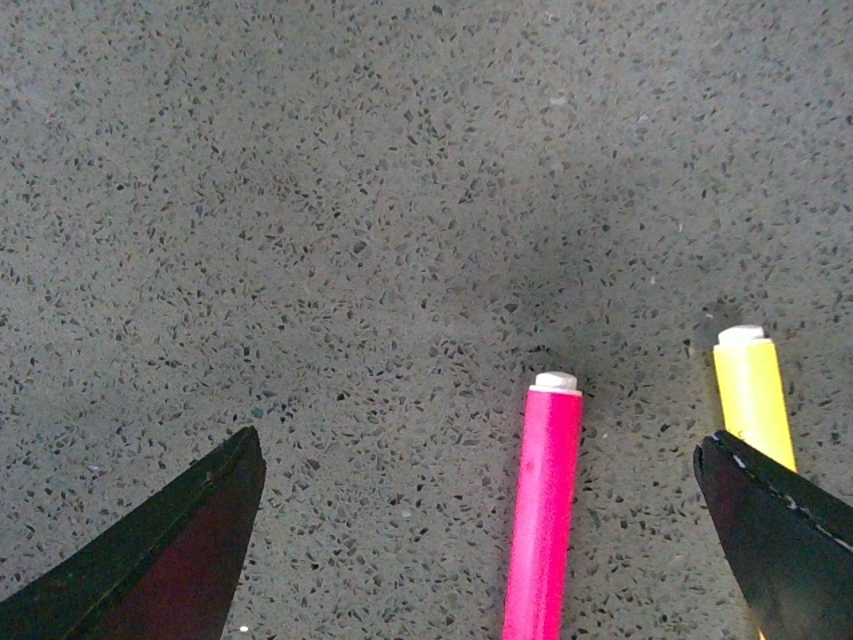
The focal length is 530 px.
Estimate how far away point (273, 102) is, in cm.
18.3
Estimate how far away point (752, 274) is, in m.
0.16
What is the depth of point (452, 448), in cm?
16.1
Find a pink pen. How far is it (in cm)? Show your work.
Position in the image: (547, 520)
Edges: (514, 504), (571, 510)
Size in pixels = sqrt((571 - 514)^2 + (510 - 504)^2) = 57 px
Real size ≈ 1.6 cm
Distance = focal length * real size / size in pixels = 530 * 1.6 / 57 = 14.9 cm
